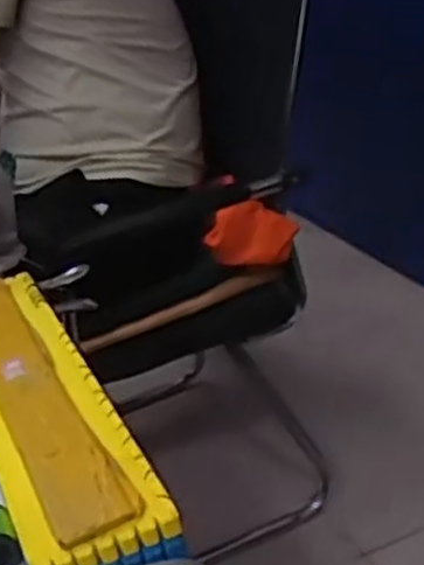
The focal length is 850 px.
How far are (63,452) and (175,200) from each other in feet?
2.341

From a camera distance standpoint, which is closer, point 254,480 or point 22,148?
point 22,148

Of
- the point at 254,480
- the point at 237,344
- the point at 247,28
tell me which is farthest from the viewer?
the point at 254,480

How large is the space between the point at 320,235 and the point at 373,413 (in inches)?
29.05

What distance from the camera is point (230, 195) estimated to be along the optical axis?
1.149 m

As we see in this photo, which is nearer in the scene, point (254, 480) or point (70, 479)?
point (70, 479)

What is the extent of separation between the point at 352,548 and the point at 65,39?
91.0 centimetres

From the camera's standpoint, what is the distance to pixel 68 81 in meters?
1.181

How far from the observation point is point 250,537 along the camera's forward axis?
4.664 feet

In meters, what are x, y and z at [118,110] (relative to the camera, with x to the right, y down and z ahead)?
(-0.126, -0.228, 1.158)

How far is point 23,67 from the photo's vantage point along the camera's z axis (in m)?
1.195

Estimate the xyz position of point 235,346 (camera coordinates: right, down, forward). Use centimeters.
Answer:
(3.5, 9.9, 132.4)

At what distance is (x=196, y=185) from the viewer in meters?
1.218

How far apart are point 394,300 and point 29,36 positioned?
1.052 m

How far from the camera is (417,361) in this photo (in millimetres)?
1705

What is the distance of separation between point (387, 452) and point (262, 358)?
27.1cm

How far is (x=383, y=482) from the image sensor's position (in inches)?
58.30

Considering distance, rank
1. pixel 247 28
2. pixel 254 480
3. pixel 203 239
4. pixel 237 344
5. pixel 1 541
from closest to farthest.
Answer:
pixel 1 541 → pixel 247 28 → pixel 203 239 → pixel 237 344 → pixel 254 480

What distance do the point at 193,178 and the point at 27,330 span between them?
0.648 m

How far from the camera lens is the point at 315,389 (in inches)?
62.05

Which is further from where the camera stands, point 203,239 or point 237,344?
point 237,344

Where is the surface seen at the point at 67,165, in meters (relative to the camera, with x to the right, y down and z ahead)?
(-0.202, -0.162, 1.188)

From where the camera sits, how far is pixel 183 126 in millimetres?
1202
